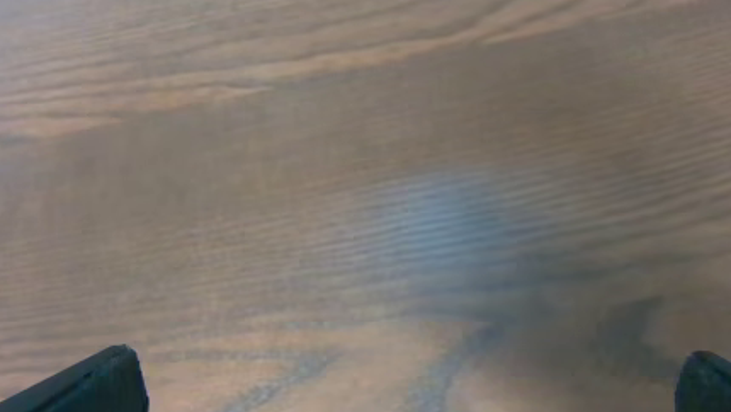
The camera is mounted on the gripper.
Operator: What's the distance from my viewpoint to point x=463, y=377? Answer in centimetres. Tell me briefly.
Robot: 25.5 centimetres or so.
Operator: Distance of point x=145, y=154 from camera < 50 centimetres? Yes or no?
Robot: Yes
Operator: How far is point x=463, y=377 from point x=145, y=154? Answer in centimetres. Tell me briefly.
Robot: Approximately 24.2 centimetres.
